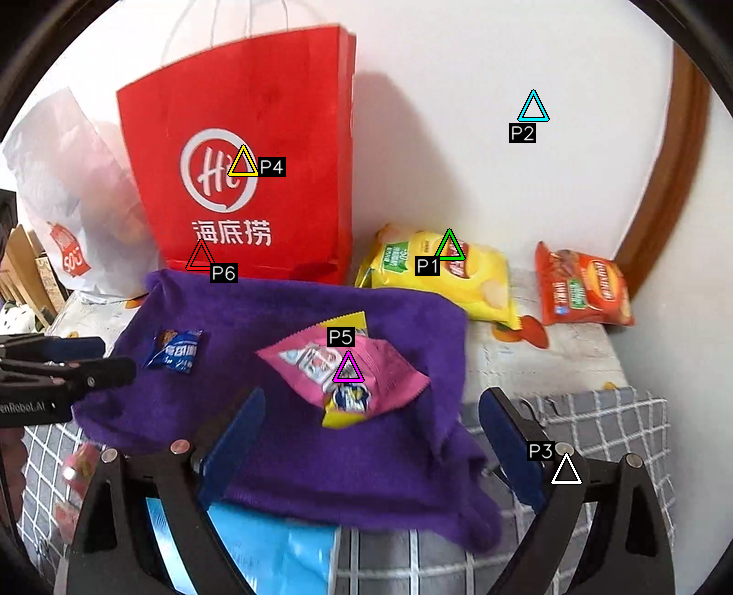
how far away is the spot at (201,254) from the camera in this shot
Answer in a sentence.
Measured from the camera, the spot at (201,254) is 27.1 cm away.

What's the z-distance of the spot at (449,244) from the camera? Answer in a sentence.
The camera is separated from the spot at (449,244) by 32.8 cm.

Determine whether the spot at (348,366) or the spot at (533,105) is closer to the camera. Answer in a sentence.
Depth-wise, of the spot at (348,366) and the spot at (533,105), the nearer is the spot at (348,366).

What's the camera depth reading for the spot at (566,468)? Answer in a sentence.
The distance between the camera and the spot at (566,468) comes out to 5.6 cm.

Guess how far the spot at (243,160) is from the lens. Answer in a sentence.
The range from the camera to the spot at (243,160) is 19.5 cm.

